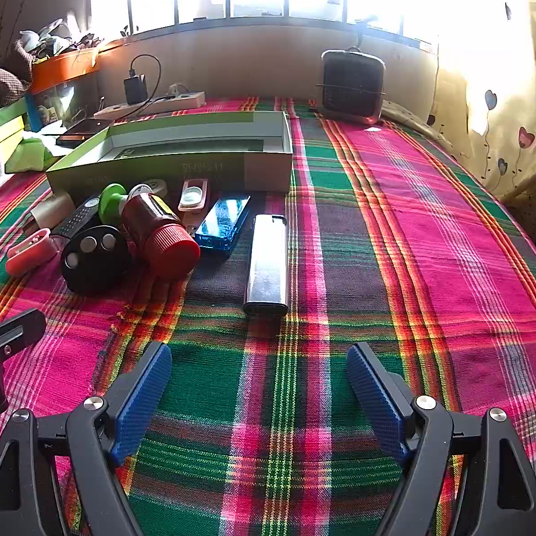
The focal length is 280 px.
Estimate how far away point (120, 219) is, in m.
0.18
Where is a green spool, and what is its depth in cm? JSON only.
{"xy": [113, 202], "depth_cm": 17.8}
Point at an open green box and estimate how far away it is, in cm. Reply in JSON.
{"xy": [177, 161], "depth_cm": 20.4}
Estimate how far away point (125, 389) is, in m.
0.08
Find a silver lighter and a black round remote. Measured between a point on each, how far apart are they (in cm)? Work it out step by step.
Silver lighter: at (268, 265), depth ≈ 14.9 cm
Black round remote: at (94, 260), depth ≈ 14.3 cm
Offset in the image plane ≈ 10.1 cm
Depth offset = 14.9 - 14.3 = 0.6 cm
Total distance = √(offset in the image plane² + depth offset²) = √(10.1² + 0.6²) = 10.1 cm
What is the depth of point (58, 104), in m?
0.47
